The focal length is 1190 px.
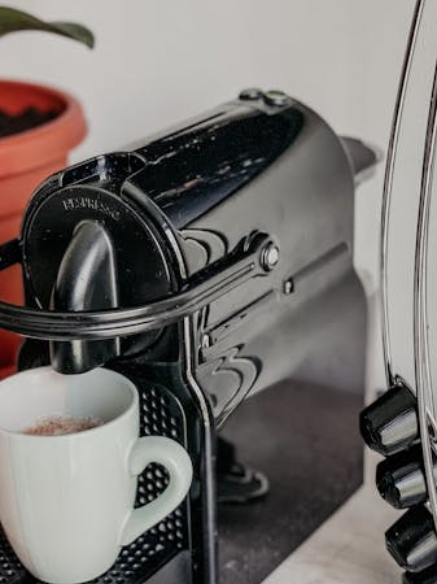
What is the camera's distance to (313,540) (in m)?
0.69

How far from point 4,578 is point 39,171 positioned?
1.03 feet

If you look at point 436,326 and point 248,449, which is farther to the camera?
point 436,326

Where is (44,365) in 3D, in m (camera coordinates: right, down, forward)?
(-0.09, 0.04, 0.61)

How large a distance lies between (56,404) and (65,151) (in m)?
0.27

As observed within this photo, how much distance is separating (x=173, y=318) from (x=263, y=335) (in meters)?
0.10

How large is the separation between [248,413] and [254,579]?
94 mm

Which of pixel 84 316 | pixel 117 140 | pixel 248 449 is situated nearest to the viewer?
pixel 84 316

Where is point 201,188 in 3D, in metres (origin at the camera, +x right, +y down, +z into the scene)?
(-0.01, -0.05, 0.58)

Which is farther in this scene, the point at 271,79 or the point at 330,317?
the point at 271,79

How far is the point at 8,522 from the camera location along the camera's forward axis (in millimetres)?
569

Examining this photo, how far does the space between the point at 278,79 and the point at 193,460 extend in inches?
14.5

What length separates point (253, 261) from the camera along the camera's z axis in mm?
587

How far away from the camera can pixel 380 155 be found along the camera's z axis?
0.72 meters

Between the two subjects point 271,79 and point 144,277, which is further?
point 271,79

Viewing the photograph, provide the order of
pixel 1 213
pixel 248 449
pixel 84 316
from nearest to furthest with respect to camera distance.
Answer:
pixel 84 316 < pixel 248 449 < pixel 1 213

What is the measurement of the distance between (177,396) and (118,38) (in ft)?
1.43

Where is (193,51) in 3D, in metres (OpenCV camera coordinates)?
(-0.02, -0.18, 0.89)

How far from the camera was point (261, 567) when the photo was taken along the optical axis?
0.65 metres

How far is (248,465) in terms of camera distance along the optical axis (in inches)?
26.0

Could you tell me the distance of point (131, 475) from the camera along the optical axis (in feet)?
1.87

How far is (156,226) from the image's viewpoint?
21.7 inches

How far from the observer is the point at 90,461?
546mm
